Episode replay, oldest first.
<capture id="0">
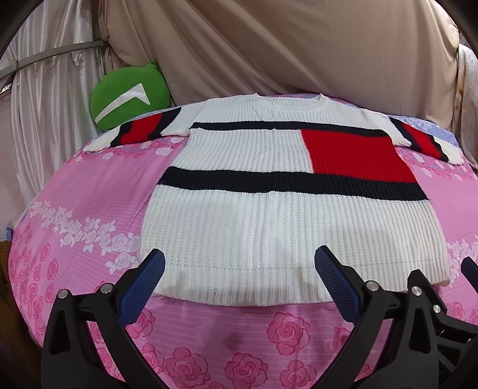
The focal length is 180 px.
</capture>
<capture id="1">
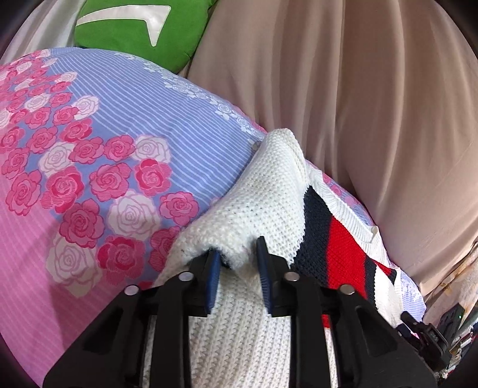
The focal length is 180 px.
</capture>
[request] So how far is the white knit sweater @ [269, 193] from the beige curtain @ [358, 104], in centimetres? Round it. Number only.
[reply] 29
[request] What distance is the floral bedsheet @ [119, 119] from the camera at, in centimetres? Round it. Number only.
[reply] 14
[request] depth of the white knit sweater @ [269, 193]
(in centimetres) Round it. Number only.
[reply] 14
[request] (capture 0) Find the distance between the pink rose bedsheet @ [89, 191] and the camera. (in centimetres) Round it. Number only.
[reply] 27
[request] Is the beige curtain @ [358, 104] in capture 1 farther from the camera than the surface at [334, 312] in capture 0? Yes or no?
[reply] yes
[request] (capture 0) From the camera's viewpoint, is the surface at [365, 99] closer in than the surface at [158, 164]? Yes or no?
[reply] no
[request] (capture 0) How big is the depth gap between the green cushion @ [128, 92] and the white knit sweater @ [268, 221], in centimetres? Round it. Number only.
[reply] 35
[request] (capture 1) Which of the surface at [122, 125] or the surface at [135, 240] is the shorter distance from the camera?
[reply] surface at [135, 240]
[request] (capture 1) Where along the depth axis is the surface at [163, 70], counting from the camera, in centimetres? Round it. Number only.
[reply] 24
